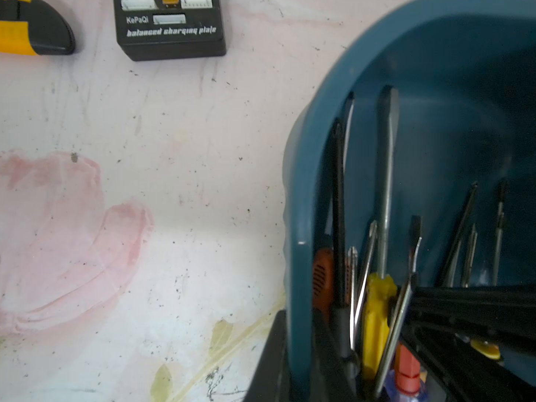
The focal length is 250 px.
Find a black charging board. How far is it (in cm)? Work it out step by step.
Position in the image: (166, 0)
Edges: (114, 14), (220, 8)
Span in the image = √((220 - 114)² + (14 - 8)²) = 106 px
True span ≈ 6.9 cm
Depth = focal length · true span / span in the image = 250 · 6.9 / 106 = 16.3 cm
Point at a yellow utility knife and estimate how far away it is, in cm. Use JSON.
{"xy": [9, 23], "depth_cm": 15.7}
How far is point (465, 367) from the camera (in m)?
0.108
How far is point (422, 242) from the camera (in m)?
0.153
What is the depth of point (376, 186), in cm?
14.4
